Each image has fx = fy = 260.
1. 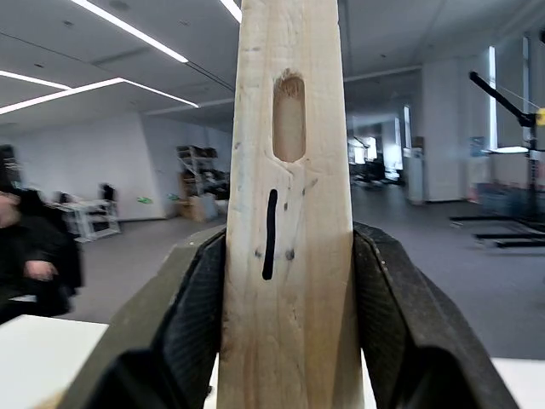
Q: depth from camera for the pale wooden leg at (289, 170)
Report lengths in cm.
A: 8.4 centimetres
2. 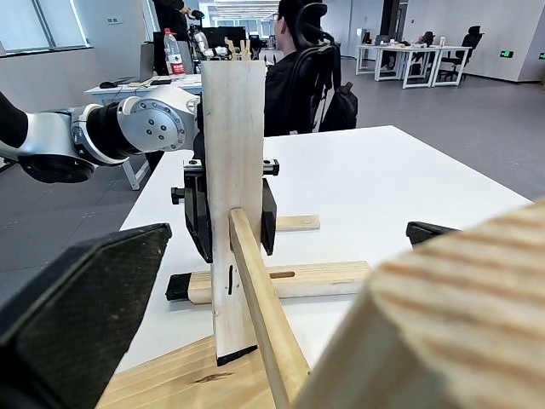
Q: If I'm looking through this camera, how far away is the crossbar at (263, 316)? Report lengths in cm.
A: 10.5 centimetres
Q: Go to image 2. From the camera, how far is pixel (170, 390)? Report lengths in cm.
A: 21.8 centimetres
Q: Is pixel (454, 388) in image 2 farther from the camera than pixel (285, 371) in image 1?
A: No
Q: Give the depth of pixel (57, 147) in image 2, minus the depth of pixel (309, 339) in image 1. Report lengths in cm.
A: 20.3 centimetres
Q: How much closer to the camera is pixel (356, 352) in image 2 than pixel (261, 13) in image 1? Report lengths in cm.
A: 3.9 centimetres
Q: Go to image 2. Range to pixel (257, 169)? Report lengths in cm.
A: 16.9 centimetres
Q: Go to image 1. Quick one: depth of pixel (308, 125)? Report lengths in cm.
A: 8.8 centimetres
